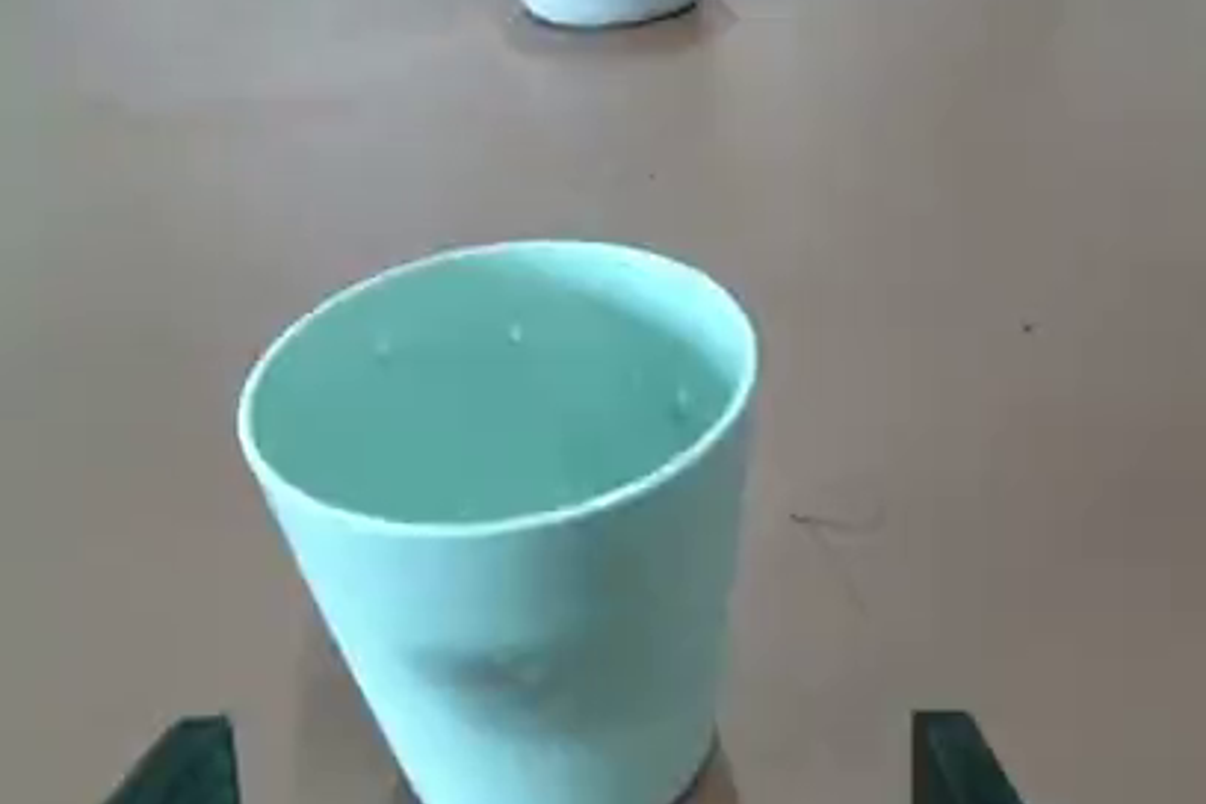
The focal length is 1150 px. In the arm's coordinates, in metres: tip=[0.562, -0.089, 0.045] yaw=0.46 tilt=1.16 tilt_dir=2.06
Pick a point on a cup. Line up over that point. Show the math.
Cup: pixel (512, 536)
Where the gripper would land: (585, 718)
Error right in the image ≈ -0.005 m
Error up in the image ≈ 0.000 m
Image right, in the arm's axes = (cos(yaw), sin(yaw)) = (cos(0.46), sin(0.46)) = (0.896, 0.444)
Image up, in the arm's axes = (-sin(yaw), cos(yaw)) = (-0.444, 0.896)
Move = error right * image right + error up * image up = -0.005 * (0.896, 0.444) + 0.000 * (-0.444, 0.896) = (-0.004, -0.002) m
Target = tip + move = (0.562, -0.089) + (-0.004, -0.002) = (0.558, -0.091) m
Length of the move = sqrt((-0.004)^2 + (-0.002)^2) = 0.004 m
Lined up before the move (within 0.02 m)? 0.004 < 0.02, so yes
